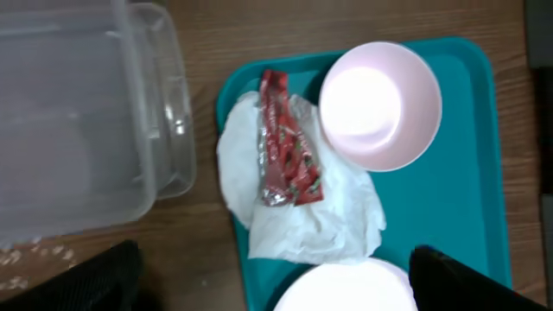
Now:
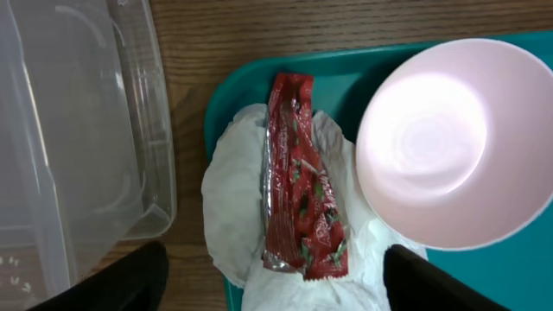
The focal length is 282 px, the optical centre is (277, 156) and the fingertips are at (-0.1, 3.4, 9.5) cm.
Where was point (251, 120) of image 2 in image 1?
[249, 102]
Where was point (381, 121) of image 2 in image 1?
[333, 99]
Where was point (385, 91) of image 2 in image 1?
[333, 79]
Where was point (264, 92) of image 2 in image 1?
[256, 83]
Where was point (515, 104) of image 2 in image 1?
[411, 83]
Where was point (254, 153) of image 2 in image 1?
[252, 124]
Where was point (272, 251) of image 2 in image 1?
[271, 190]
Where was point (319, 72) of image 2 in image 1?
[290, 70]
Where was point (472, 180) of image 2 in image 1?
[395, 135]
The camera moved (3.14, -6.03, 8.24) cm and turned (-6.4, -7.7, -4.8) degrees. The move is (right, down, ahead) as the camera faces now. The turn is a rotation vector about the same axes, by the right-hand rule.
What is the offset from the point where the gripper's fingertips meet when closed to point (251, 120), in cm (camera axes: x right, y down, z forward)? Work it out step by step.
In image 1: (249, 102)
Lens distortion: small
With the camera's turn undone = (249, 102) rotated by (6.4, 7.7, 4.8) degrees = (293, 68)
Parallax in y = 68 - 120 = -52 px
Pixels from centre = 68 - 156 = -88 px
Depth = (focal length * move down - pixels from centre * move ahead) / parallax = (282 * (-6.03) - (-88) * 8.24) / (-52) = (-1700.46 - (-725.12)) / (-52) = -975.34 / (-52) = 18.8 cm
Right of the camera = (x - centre x) * depth / focal length = (251 - 277) * 18.8 / 282 = -1.7 cm
Down from the camera = (y - centre y) * depth / focal length = (120 - 156) * 18.8 / 282 = -2.4 cm
Offset = (right, down, depth) - fingertips = (-1.7, -2.4, 18.8) - (-0.1, 3.4, 9.5) = (-1.6, -5.8, 9.3) cm
Is that point where the fingertips would close? no
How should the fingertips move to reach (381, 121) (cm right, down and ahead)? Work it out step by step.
In image 1: (333, 99)
Lens distortion: small
With the camera's turn undone = (333, 99) rotated by (6.4, 7.7, 4.8) degrees = (382, 69)
Parallax in y = 69 - 121 = -52 px
Pixels from centre = 69 - 156 = -87 px
Depth = (focal length * move down - pixels from centre * move ahead) / parallax = (282 * (-6.03) - (-87) * 8.24) / (-52) = (-1700.46 - (-716.88)) / (-52) = -983.58 / (-52) = 18.9 cm
Right of the camera = (x - centre x) * depth / focal length = (381 - 277) * 18.9 / 282 = 7.0 cm
Down from the camera = (y - centre y) * depth / focal length = (121 - 156) * 18.9 / 282 = -2.3 cm
Offset = (right, down, depth) - fingertips = (7.0, -2.3, 18.9) - (-0.1, 3.4, 9.5) = (7.1, -5.7, 9.4) cm
Is that point where the fingertips would close? no
